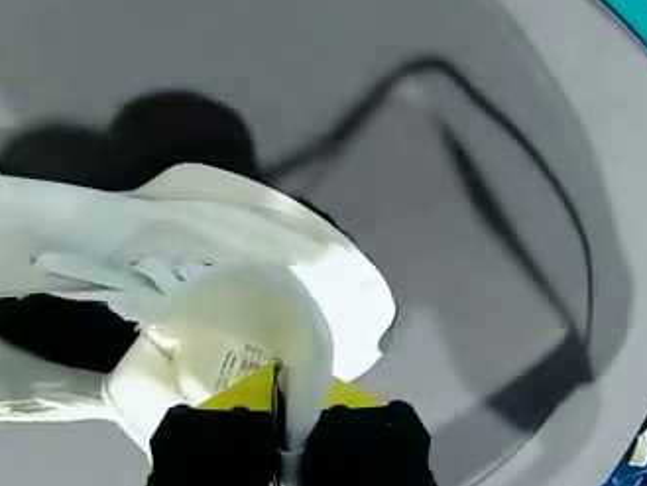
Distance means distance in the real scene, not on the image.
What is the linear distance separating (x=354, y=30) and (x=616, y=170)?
26.2 cm

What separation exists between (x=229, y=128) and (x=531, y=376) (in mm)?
314

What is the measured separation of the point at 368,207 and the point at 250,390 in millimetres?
140

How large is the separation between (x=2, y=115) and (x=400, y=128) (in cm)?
20.3

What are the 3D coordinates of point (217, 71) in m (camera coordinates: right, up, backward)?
(-0.048, 0.079, -0.176)

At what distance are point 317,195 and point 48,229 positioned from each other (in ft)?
0.42

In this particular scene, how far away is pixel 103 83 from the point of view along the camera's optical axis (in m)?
0.16

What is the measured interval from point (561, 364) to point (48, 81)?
43.6cm

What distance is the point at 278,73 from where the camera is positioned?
186 mm

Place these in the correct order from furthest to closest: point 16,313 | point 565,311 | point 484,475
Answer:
1. point 484,475
2. point 565,311
3. point 16,313

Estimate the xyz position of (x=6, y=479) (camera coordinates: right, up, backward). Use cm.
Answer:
(-21.3, -17.1, -19.2)

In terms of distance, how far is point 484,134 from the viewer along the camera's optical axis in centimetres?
23.4

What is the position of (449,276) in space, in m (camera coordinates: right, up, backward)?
(0.079, -0.021, -0.253)

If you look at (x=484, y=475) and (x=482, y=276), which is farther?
(x=484, y=475)

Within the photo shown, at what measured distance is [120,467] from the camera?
21.7 centimetres

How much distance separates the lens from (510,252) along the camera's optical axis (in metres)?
0.27

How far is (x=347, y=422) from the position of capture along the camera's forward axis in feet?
0.28

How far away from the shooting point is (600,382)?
382 millimetres

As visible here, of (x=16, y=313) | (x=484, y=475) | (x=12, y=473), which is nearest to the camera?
(x=16, y=313)

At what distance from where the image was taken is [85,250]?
142 millimetres

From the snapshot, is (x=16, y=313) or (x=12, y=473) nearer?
(x=16, y=313)

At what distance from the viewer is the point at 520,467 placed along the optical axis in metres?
0.37

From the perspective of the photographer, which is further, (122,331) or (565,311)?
(565,311)
